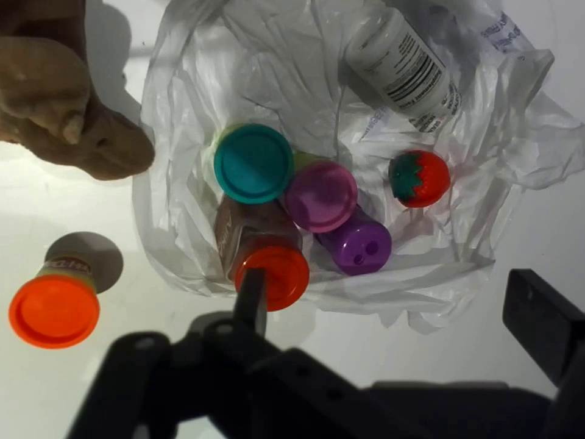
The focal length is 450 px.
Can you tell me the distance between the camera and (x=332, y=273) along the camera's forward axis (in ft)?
1.11

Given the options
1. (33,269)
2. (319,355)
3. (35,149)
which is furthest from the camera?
(319,355)

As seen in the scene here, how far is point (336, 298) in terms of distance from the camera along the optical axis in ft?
1.01

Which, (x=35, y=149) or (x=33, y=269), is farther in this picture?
(x=33, y=269)

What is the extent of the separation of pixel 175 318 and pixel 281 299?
0.14 m

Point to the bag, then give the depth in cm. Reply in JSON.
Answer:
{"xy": [204, 85], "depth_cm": 30.4}

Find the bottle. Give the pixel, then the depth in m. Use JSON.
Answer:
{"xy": [399, 64], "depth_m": 0.291}

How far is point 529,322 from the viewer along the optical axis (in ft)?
0.46

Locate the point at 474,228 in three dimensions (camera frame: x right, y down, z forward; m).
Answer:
(0.146, 0.007, 0.356)

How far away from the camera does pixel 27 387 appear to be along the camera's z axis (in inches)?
14.18

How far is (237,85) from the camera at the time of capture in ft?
1.02

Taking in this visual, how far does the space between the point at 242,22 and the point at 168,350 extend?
0.25m

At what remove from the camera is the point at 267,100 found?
0.32 metres

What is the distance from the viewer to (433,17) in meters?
0.32

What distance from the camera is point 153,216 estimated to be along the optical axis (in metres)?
0.30

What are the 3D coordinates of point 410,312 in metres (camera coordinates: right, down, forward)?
(0.097, 0.077, 0.365)

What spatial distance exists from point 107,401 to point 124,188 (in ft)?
0.83

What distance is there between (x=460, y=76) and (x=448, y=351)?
293 mm

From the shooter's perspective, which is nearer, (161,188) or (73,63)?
(73,63)
